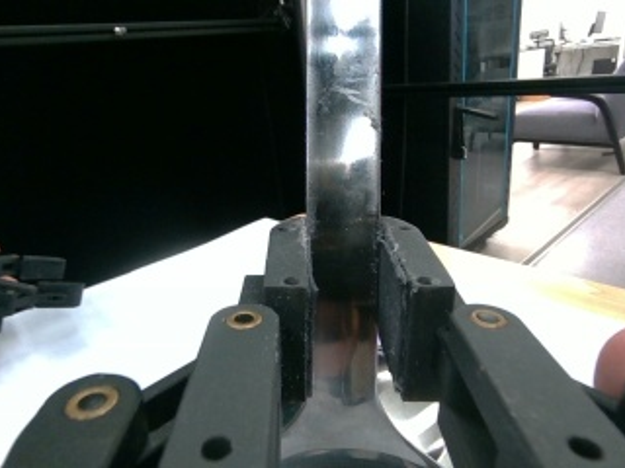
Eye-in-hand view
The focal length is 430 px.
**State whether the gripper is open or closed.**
Closed around an object

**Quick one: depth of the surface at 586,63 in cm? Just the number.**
405

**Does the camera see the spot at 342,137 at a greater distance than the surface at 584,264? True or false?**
False

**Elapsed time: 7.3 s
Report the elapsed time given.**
7.3 s

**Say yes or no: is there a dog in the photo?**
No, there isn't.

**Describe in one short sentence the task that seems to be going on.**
A gripper is holding a shiny, flat metal object above a white surface.

